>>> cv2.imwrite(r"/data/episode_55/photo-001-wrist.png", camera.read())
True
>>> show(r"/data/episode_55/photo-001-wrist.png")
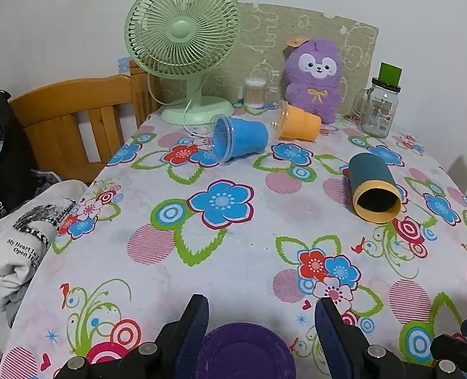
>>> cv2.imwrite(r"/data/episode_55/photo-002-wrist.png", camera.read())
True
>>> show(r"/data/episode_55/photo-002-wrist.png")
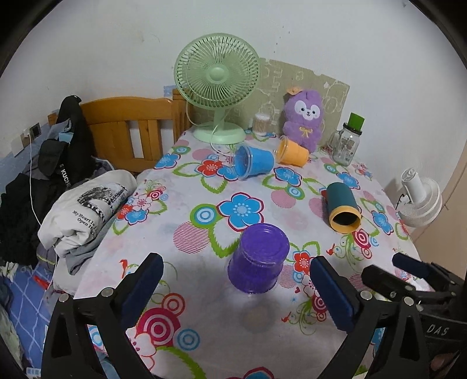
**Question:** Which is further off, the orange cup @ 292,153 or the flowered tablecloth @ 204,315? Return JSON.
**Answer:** {"value": "orange cup"}

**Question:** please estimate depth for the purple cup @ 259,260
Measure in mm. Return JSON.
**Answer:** {"value_mm": 168}

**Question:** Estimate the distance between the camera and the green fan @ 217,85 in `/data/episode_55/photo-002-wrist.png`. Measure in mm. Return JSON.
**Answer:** {"value_mm": 364}

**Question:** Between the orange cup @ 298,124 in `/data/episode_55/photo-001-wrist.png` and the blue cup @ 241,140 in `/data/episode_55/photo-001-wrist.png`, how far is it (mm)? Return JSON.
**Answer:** {"value_mm": 134}

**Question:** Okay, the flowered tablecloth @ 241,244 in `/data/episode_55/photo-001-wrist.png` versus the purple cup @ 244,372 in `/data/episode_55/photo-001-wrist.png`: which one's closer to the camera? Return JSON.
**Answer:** {"value": "purple cup"}

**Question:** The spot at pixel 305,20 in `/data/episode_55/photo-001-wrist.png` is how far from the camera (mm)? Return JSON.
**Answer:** {"value_mm": 522}

